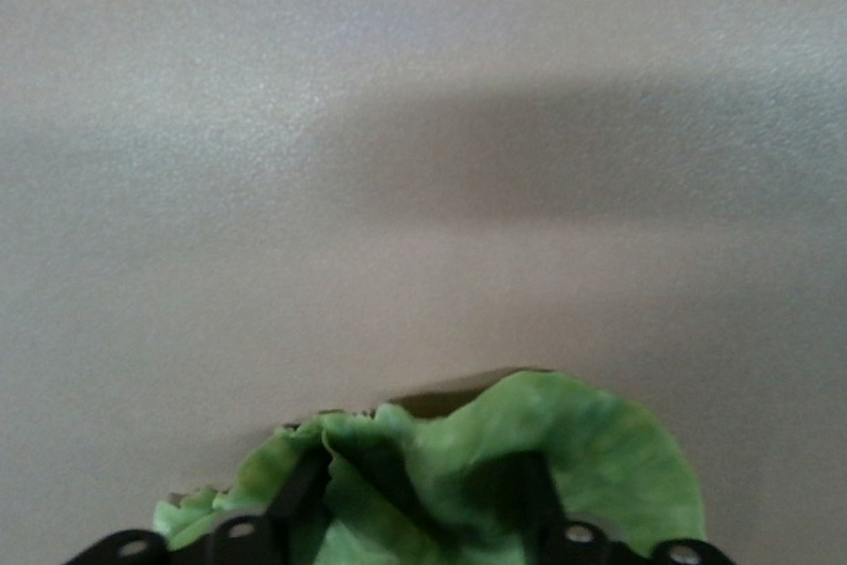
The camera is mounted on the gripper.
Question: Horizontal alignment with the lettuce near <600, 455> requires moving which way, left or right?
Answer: For the lettuce near <600, 455>, it's right.

